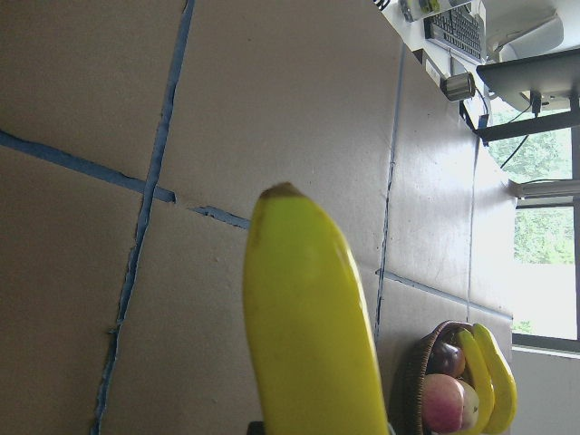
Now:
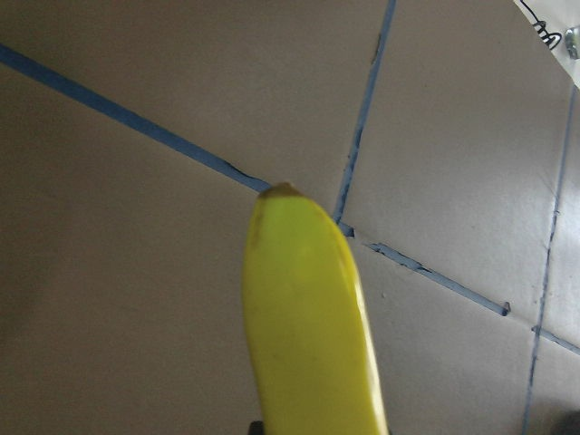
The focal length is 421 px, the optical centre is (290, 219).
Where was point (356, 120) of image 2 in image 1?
[167, 76]
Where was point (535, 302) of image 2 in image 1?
[377, 247]
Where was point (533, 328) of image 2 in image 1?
[376, 271]
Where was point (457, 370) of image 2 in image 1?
hidden
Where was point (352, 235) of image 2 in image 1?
[172, 199]
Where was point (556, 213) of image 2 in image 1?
[393, 164]
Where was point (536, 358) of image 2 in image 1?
[381, 298]
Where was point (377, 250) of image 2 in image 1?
[205, 213]
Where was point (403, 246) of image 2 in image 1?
[236, 206]
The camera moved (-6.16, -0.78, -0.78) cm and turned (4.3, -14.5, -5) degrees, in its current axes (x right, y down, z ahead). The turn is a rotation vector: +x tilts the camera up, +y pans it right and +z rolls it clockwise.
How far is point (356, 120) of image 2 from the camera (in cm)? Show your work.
Match in image 1: (167, 76)
Lens distortion: small
With the camera's turn undone = (167, 76) rotated by (-4.3, 14.5, 5) degrees = (289, 110)
Parallax in x = 289 - 356 = -67 px
Pixels from centre = 289 - 290 = -1 px
Depth = (focal length * move right - pixels from centre * move ahead) / parallax = (421 * (-6.16) - (-1) * (-0.78)) / (-67) = (-2593.36 - 0.78) / (-67) = -2594.14 / (-67) = 38.7 cm
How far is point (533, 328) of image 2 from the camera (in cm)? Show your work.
Match in image 1: (376, 271)
Lens distortion: small
With the camera's turn undone = (376, 271) rotated by (-4.3, 14.5, 5) degrees = (491, 323)
Parallax in x = 491 - 533 = -42 px
Pixels from centre = 491 - 290 = 201 px
Depth = (focal length * move right - pixels from centre * move ahead) / parallax = (421 * (-6.16) - 201 * (-0.78)) / (-42) = (-2593.36 - (-156.78)) / (-42) = -2436.58 / (-42) = 58.0 cm
